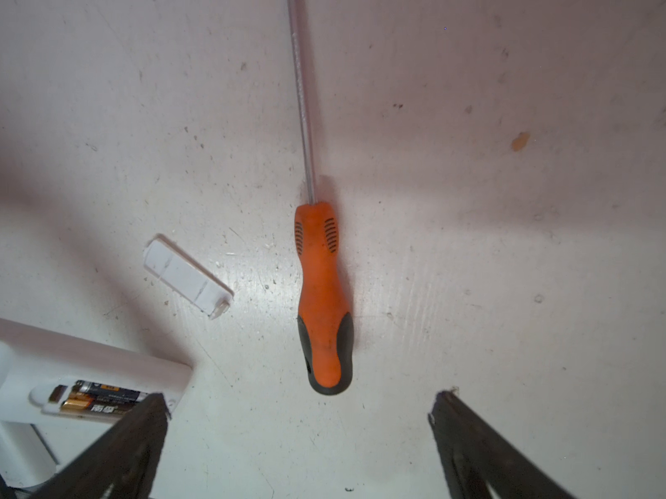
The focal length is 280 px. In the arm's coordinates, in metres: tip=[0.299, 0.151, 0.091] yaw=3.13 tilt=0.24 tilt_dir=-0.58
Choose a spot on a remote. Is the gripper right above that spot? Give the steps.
Remote: pixel (45, 367)
Spot straight below the gripper: (317, 319)
Offset right in the image ≈ -0.141 m
Offset up in the image ≈ -0.027 m
Image right, in the arm's axes = (cos(yaw), sin(yaw)) = (cos(3.13), sin(3.13)) = (-1.000, 0.012)
Image up, in the arm's axes = (-sin(yaw), cos(yaw)) = (-0.012, -1.000)
Move = offset right × image right + offset up × image up = -0.141 × (-1.000, 0.012) + (-0.027) × (-0.012, -1.000) = (0.141, 0.025) m
New position = tip + move = (0.299, 0.151) + (0.141, 0.025) = (0.440, 0.176) m
Length of the move = √(0.141² + 0.025²) = 0.143 m
Lined up (within 0.02 m)? 0.143 ≥ 0.02, so no
